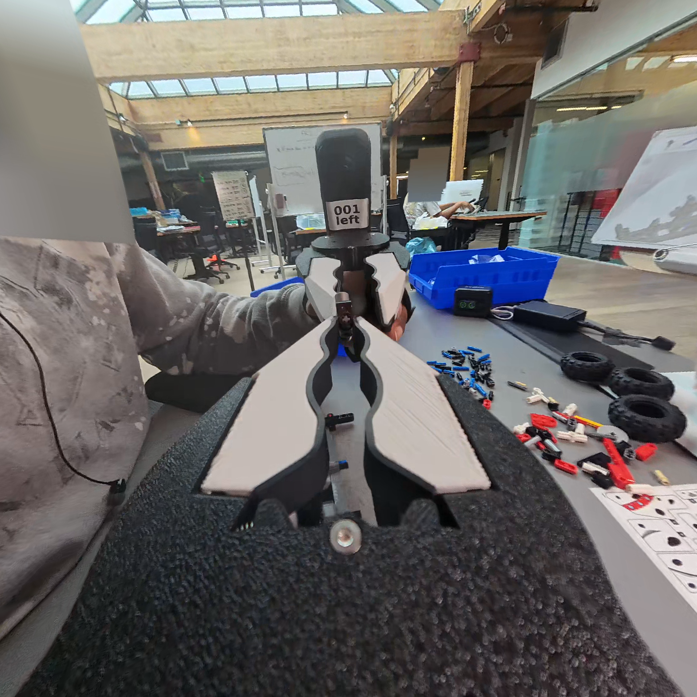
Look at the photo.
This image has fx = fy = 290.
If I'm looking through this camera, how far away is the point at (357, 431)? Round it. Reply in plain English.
The camera is separated from the point at (357, 431) by 0.34m.
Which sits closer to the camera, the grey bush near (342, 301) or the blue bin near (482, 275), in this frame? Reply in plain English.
Of the grey bush near (342, 301) and the blue bin near (482, 275), the shallower in depth is the grey bush.
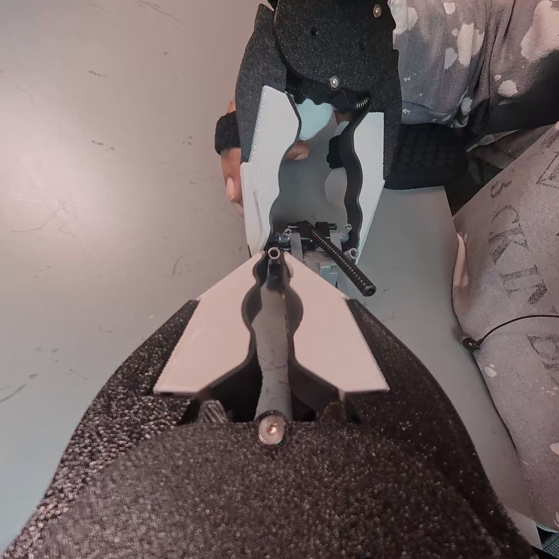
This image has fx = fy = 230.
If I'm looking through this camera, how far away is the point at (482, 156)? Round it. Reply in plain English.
The camera is separated from the point at (482, 156) by 1.10m.
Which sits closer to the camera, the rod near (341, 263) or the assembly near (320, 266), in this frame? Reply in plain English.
Of the rod near (341, 263) and the assembly near (320, 266), the shallower in depth is the rod.
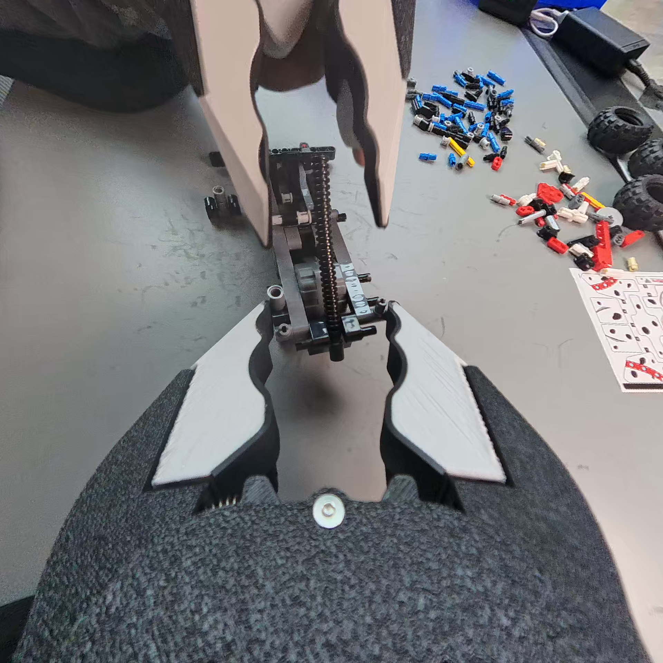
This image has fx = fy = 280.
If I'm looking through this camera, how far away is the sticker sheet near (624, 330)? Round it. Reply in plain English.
The camera is separated from the sticker sheet near (624, 330) by 0.22m.
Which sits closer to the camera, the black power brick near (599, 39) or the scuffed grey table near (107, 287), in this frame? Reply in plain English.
Of the black power brick near (599, 39) and the scuffed grey table near (107, 287), the shallower in depth is the scuffed grey table.
